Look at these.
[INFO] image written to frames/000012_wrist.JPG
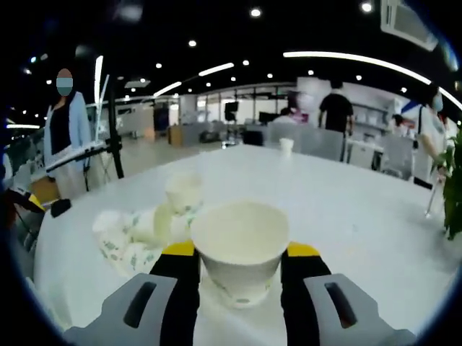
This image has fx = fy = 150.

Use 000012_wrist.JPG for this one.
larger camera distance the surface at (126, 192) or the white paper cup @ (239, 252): The surface at (126, 192)
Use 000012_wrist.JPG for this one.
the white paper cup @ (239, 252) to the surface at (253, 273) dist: 1.5 centimetres
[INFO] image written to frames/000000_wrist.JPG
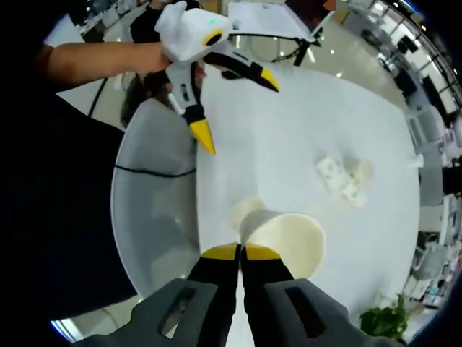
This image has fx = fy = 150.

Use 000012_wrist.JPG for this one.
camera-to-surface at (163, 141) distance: 530.6 centimetres
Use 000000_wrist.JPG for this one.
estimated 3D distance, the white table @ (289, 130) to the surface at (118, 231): 45.7 centimetres
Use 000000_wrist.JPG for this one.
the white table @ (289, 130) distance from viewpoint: 39.1 centimetres
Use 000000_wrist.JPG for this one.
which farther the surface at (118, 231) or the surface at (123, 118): The surface at (123, 118)
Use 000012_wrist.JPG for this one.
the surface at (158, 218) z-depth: 19.2 centimetres
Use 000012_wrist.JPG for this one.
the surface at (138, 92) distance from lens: 444.5 centimetres
